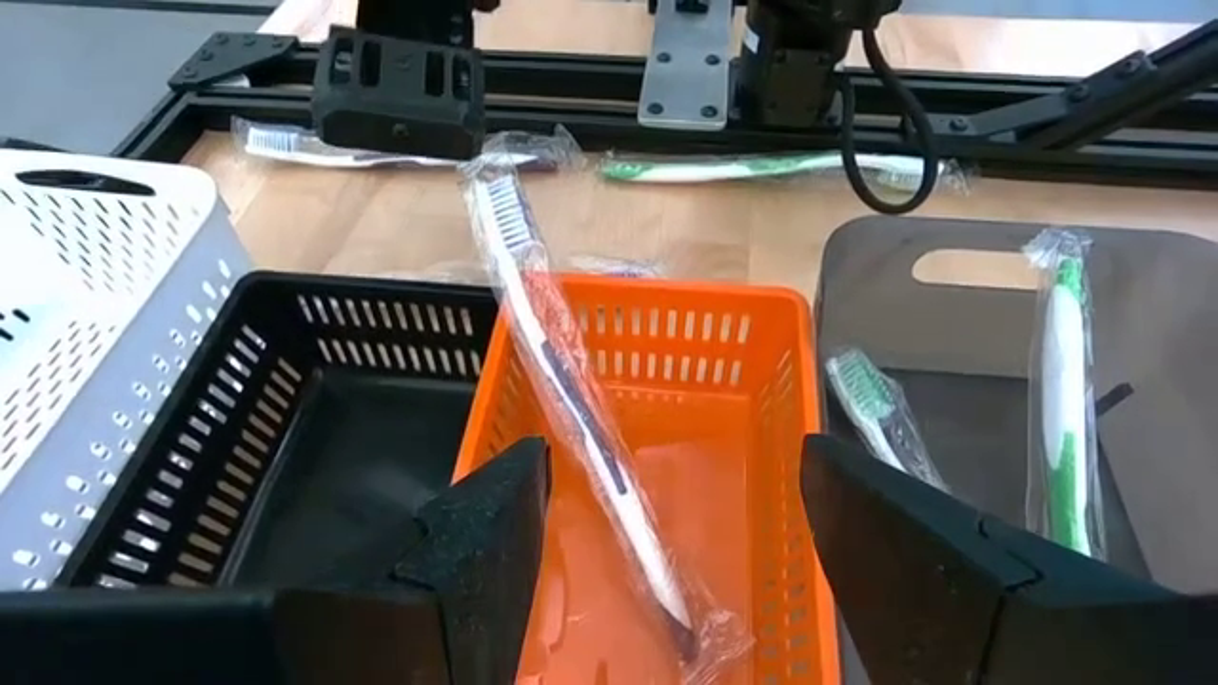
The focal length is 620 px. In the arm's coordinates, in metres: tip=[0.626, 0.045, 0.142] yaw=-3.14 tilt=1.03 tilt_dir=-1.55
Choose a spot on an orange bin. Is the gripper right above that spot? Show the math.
Orange bin: pixel (762, 335)
Spot straight below the gripper: (654, 644)
Gap right in the picture ≈ 0.044 m
Gap up in the picture ≈ 0.099 m
Picture right, in the arm's axes = (cos(yaw), sin(yaw)) = (cos(-3.14), sin(-3.14)) = (-1.000, -0.002)
Picture up, in the arm's axes = (-sin(yaw), cos(yaw)) = (0.002, -1.000)
Move = gap right * picture right + gap up * picture up = 0.044 * (-1.000, -0.002) + 0.099 * (0.002, -1.000) = (-0.044, -0.099) m
New position = tip + move = (0.626, 0.045) + (-0.044, -0.099) = (0.582, -0.054) m
Length of the move = sqrt((-0.044)^2 + (-0.099)^2) = 0.108 m
Lined up (within 0.02 m)? 0.108 >= 0.02, so no
